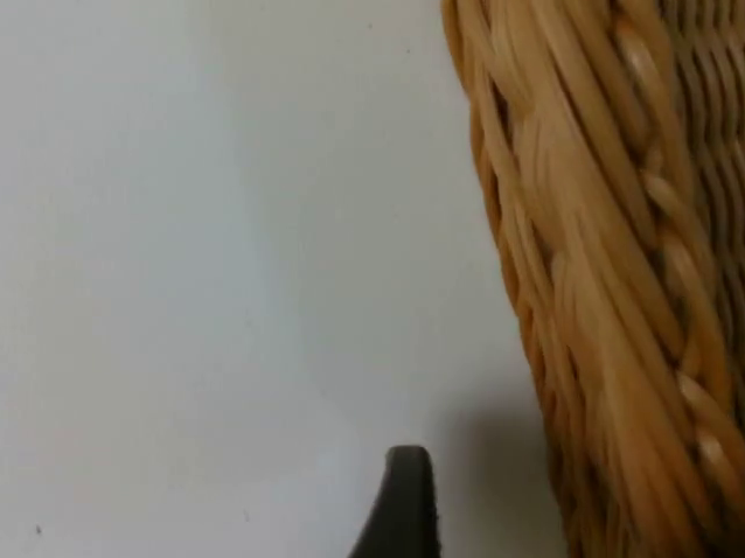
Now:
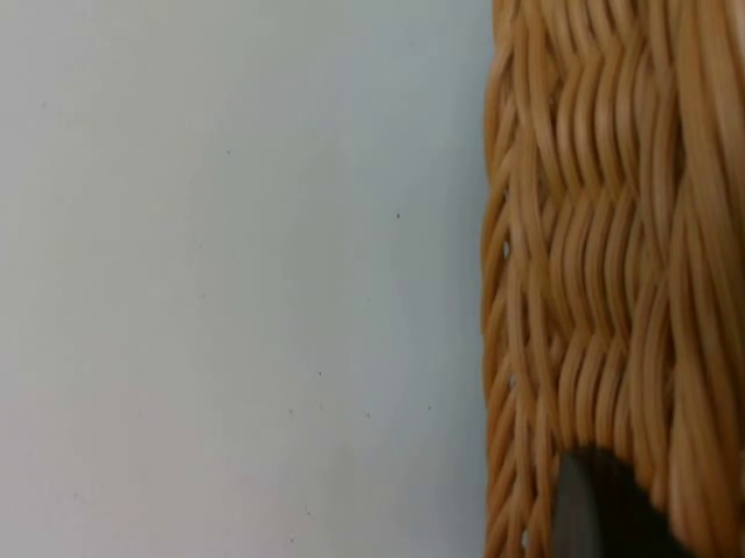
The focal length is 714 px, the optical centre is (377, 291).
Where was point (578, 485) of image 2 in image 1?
on the gripper
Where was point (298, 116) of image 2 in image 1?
out of view
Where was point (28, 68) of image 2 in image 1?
out of view
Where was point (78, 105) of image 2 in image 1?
out of view
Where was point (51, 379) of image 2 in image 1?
[207, 356]
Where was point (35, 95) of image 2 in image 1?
out of view
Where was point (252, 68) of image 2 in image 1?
out of view
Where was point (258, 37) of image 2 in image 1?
out of view
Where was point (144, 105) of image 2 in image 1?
out of view
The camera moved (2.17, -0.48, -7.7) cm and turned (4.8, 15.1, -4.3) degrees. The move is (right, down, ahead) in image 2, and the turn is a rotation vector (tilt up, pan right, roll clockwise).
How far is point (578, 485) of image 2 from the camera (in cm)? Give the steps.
Same point in image 1: it moves with the camera, so can't triangulate
Depth ≈ 10.7 cm
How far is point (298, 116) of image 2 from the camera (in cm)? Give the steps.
Same point in image 1: out of view, so can't triangulate
Depth ≈ 24.4 cm
